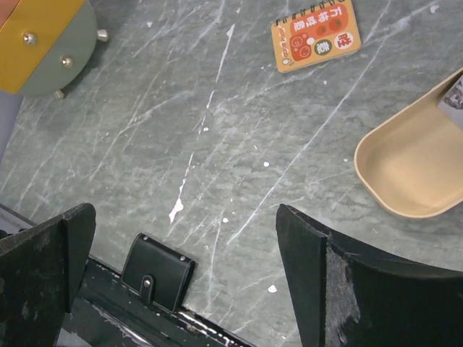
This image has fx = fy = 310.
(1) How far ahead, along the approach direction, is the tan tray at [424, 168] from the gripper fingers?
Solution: 5.5 in
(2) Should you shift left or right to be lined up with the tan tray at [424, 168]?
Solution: right
